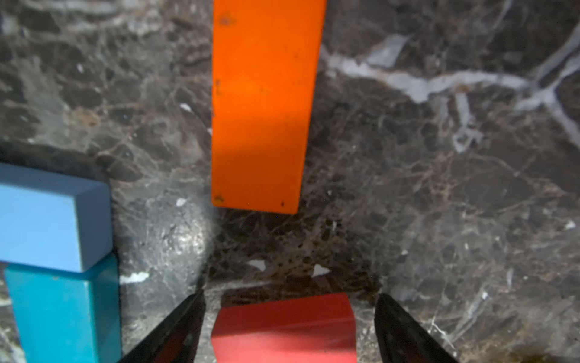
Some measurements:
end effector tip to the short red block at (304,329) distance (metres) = 0.017
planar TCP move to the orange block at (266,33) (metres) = left by 0.006; up by 0.098
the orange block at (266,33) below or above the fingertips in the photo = above
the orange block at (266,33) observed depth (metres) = 0.055
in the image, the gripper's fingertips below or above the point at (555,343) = above
